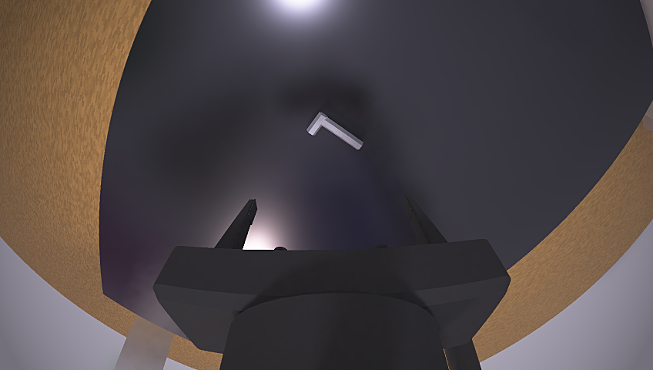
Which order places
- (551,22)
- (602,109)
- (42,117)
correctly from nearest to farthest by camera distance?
(551,22) < (602,109) < (42,117)

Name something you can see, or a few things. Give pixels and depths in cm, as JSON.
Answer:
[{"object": "hex key", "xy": [334, 129], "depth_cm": 19.6}]

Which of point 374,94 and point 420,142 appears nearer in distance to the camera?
point 374,94

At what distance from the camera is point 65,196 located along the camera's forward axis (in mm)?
1244

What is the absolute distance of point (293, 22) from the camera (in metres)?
0.16

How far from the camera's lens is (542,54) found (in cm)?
15.7

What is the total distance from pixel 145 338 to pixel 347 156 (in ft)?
4.54

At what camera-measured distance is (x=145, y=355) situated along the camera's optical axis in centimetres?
84.7

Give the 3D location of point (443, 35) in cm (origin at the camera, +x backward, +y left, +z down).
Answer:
(-16.0, -8.8, -11.2)

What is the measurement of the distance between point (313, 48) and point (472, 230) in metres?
0.25

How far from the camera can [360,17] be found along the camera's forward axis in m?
0.16

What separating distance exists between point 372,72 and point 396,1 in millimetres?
58

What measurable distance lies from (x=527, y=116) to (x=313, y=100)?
0.20 metres

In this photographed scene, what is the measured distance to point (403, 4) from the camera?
0.15 metres

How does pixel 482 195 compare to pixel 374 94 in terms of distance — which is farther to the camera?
pixel 482 195

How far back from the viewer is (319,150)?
0.698 ft

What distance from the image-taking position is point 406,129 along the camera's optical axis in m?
0.20

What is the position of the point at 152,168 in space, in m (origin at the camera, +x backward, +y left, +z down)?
(-0.219, 0.173, -0.016)
